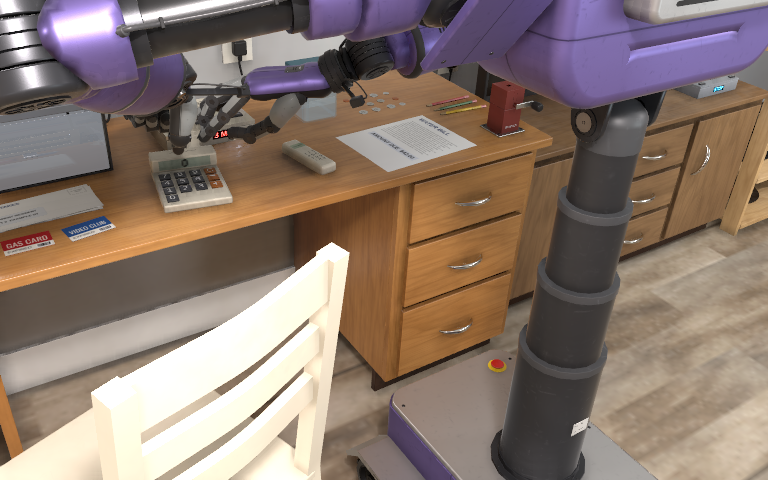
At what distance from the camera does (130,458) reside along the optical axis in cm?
86.1

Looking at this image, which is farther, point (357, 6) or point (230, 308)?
point (230, 308)

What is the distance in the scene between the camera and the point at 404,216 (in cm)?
180.2

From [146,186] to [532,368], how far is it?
2.904 feet

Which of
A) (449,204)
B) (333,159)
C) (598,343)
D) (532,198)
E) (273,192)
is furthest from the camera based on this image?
(532,198)

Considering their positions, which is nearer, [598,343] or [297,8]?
[297,8]

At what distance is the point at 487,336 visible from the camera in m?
2.22

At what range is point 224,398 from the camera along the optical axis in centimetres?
99.2

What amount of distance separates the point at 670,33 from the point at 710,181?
6.304 ft

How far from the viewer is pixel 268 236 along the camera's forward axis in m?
2.32

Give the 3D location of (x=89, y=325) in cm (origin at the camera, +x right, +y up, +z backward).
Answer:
(-84.6, -24.6, -212.0)

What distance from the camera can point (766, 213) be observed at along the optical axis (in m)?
3.10

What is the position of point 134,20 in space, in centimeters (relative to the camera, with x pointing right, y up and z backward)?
(-25.5, 22.4, -75.3)

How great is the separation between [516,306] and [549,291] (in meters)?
1.23

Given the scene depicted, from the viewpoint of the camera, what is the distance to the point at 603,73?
0.99m

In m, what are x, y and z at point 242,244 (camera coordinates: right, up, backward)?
(-0.438, -0.014, -2.281)

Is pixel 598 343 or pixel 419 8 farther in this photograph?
pixel 598 343

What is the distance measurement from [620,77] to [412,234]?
877mm

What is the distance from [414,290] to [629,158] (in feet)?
2.78

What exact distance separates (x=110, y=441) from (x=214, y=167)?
0.89m

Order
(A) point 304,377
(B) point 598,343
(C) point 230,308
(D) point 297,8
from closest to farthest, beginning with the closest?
(D) point 297,8
(A) point 304,377
(B) point 598,343
(C) point 230,308

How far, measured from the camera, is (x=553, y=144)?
220.4 cm

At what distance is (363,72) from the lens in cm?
149.9
